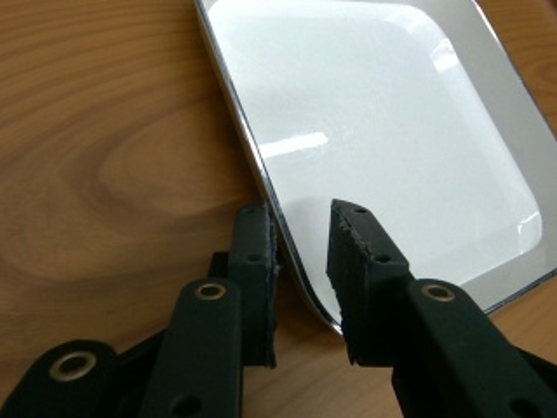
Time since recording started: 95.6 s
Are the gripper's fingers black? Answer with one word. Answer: Yes
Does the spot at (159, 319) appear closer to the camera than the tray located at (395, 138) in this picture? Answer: yes
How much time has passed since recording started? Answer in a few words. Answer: 95.6 s
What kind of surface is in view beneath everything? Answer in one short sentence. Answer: It is a brown surface with a wood-grain pattern.
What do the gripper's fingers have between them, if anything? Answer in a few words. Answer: The rim of a white tray
